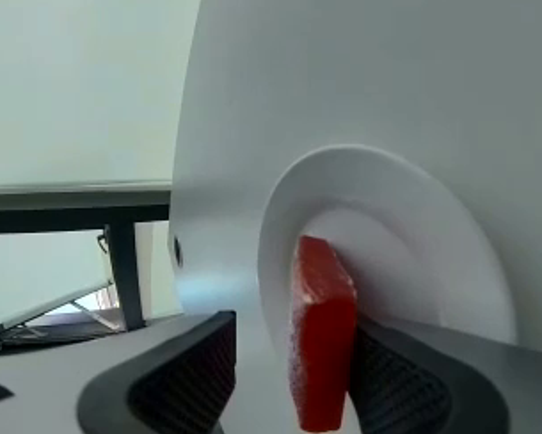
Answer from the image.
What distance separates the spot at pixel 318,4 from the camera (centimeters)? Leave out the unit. 12
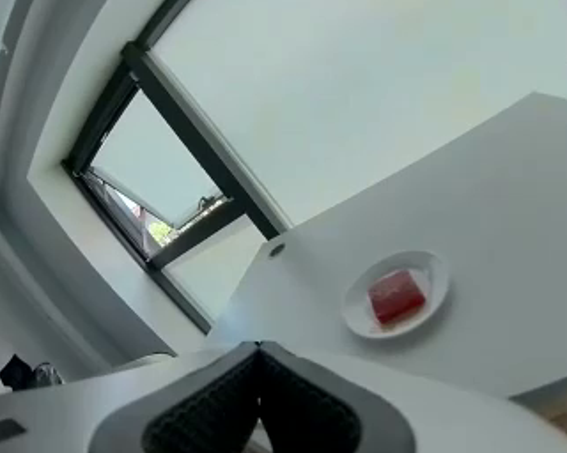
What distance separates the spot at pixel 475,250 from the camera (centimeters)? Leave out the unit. 31
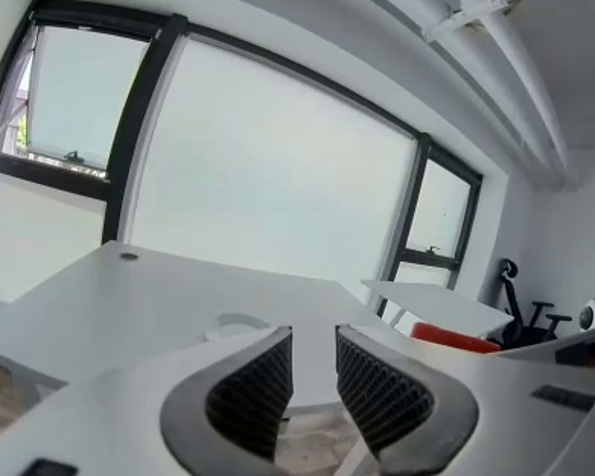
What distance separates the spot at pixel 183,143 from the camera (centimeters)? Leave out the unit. 96
